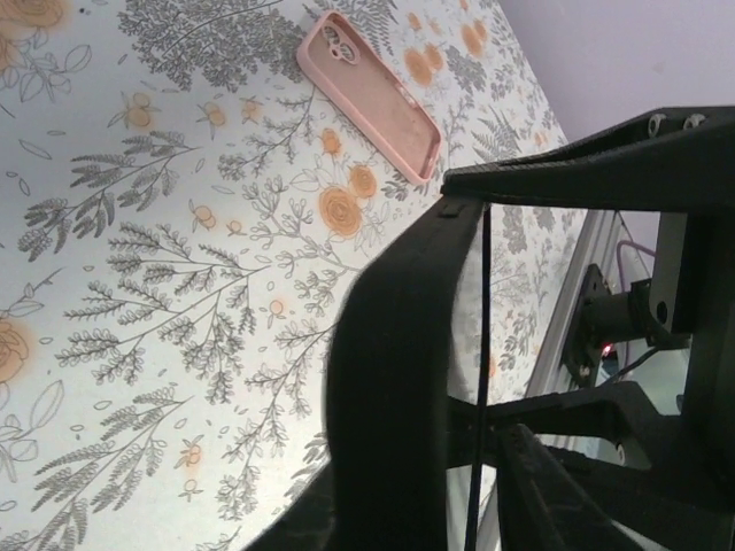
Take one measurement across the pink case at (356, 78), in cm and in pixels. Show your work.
Actual size ≈ 15.4 cm
Edge pixels: (311, 31), (436, 161)
Apparent size = √((436 - 311)² + (161 - 31)²) = 180 px
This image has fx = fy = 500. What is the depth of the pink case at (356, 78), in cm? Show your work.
Depth = focal length · actual size / apparent size = 500 · 15.4 / 180 = 42.8 cm
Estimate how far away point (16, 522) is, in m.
0.194
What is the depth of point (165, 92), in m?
0.286
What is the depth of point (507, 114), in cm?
63.6
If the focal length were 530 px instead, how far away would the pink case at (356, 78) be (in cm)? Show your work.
Depth = focal length · actual size / apparent size = 530 · 15.4 / 180 = 45.3 cm
